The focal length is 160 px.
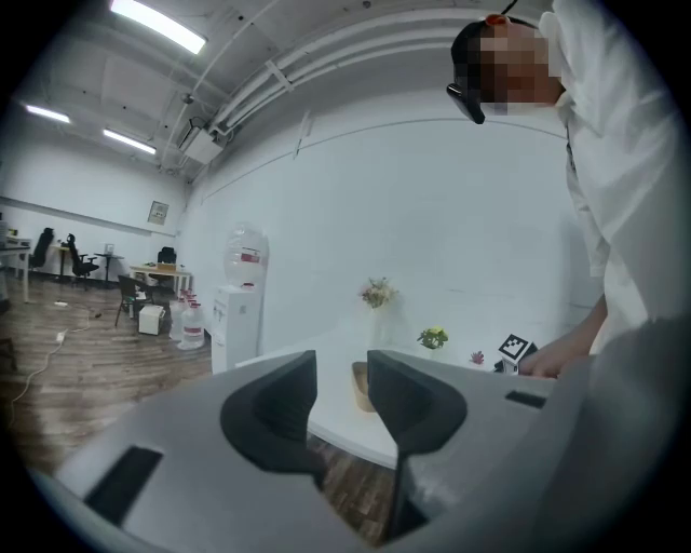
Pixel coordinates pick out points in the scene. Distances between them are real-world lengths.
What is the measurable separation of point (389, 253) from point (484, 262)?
1.534 ft

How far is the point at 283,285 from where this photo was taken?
1135mm

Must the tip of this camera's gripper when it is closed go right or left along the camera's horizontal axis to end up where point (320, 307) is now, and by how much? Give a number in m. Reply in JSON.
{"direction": "left", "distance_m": 0.146}

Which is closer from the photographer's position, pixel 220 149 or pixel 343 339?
pixel 343 339

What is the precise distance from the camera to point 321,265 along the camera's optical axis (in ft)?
3.294

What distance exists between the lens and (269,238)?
1.269 meters

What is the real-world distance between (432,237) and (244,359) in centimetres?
154.6

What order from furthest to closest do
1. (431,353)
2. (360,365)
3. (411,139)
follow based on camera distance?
(411,139)
(431,353)
(360,365)

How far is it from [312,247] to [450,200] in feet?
2.803

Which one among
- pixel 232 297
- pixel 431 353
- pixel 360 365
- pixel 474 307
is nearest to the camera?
pixel 360 365

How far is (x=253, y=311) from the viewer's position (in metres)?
1.158

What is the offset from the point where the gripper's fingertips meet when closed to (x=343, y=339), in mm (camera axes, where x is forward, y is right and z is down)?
(645, -2, 274)

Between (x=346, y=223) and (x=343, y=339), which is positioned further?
(x=346, y=223)

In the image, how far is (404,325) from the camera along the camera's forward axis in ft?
2.454

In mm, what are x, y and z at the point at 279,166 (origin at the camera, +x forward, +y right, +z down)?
(1358, -618, -1034)

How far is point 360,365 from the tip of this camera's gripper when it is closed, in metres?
0.400

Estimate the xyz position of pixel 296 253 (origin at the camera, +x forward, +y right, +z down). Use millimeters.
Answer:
(1109, -324, -136)

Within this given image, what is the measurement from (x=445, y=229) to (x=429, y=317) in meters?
0.433

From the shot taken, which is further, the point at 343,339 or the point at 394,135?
the point at 394,135

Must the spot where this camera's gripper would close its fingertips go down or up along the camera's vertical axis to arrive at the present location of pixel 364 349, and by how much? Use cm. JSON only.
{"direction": "down", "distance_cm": 28.4}

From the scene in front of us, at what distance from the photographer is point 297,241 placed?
1.118 meters

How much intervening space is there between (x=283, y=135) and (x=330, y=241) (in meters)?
1.560

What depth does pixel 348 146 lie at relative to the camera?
1021 mm

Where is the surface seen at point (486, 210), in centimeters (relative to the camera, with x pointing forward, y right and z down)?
(61.4, 71.0, -30.9)

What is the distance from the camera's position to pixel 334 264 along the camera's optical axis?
963 mm

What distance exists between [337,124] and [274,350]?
1.943 meters

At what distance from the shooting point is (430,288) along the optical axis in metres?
0.713
